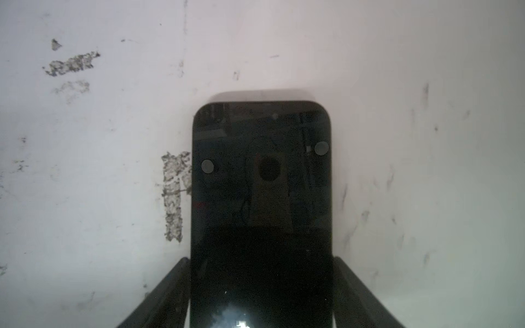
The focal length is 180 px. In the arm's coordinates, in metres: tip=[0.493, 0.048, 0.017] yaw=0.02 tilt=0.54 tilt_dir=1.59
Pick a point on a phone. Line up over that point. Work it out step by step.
Phone: at (263, 270)
Where the gripper would land: (259, 266)
Error right in the picture: about 0.002 m
Error up in the picture: about 0.001 m
Picture right, in the arm's axes = (cos(yaw), sin(yaw)) = (cos(0.02), sin(0.02)) = (1.000, 0.020)
Picture up, in the arm's axes = (-sin(yaw), cos(yaw)) = (-0.020, 1.000)
Move = error right * picture right + error up * picture up = 0.002 * (1.000, 0.020) + 0.001 * (-0.020, 1.000) = (0.002, 0.001) m
Goal = tip + move = (0.493, 0.048) + (0.002, 0.001) = (0.495, 0.049) m
Length of the move = sqrt(0.002^2 + 0.001^2) = 0.002 m
Lined up to begin with (within 0.02 m)? 0.002 < 0.02, so yes
